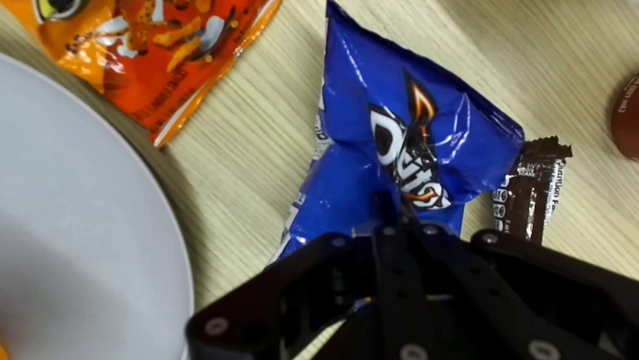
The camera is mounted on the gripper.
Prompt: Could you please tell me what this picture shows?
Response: A black gripper is positioned over a blue chip bag on a light wooden surface, with other snack packaging and a pale round plate nearby.

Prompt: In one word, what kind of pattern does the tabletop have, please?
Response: Woodgrain

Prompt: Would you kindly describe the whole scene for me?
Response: A black gripper reaches in from the bottom edge towards a shiny blue snack bag on a light wood-grain surface. An orange snack bag is at the upper left, above part of a pale round plate, and a small dark brown wrapper lies to the right of the blue bag. A reddish-brown rounded object is partly visible at the right edge.

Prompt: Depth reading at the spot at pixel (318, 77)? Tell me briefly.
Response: Estimated at 19.2 cm.

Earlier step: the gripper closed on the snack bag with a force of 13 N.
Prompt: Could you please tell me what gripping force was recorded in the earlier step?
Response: 13 N

